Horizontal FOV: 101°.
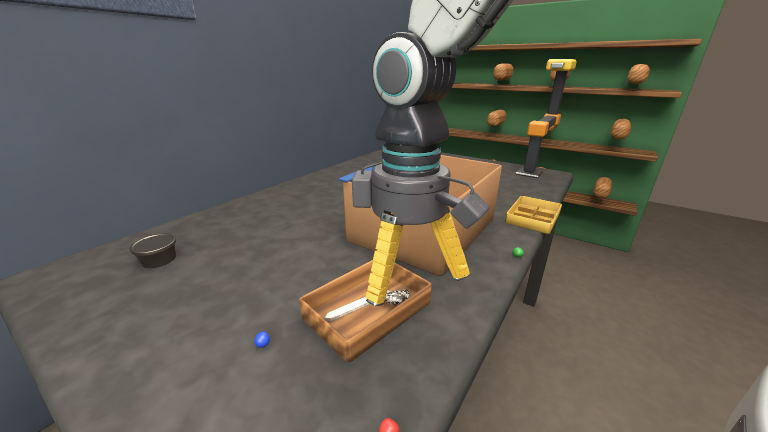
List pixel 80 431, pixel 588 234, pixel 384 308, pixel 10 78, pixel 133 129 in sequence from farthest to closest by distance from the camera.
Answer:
pixel 588 234, pixel 133 129, pixel 10 78, pixel 384 308, pixel 80 431

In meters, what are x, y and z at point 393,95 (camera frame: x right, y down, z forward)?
(0.009, -0.112, 0.299)

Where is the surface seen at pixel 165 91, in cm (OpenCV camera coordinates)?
(-82.5, -47.0, 121.0)

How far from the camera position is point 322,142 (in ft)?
6.37

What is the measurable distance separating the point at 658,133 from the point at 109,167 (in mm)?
2765

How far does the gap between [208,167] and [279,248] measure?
2.619 feet

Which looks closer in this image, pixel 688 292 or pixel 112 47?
pixel 112 47

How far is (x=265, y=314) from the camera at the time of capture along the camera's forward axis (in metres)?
0.64

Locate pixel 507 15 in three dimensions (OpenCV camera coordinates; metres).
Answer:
(0.834, -1.354, 2.163)

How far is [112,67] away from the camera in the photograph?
42.08 inches

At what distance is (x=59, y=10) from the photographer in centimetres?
94.1

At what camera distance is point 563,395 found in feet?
4.21

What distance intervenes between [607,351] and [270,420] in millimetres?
1613

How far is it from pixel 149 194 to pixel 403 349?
3.992 ft

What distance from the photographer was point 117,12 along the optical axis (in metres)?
1.05

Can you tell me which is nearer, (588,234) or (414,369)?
(414,369)

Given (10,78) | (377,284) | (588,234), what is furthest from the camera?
(588,234)

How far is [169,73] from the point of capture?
3.957 feet

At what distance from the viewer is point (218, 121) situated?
1400 mm

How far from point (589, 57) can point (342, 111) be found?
62.03 inches

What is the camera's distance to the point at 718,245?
2346 millimetres

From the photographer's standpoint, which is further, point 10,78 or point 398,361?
point 10,78

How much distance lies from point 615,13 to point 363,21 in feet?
4.83
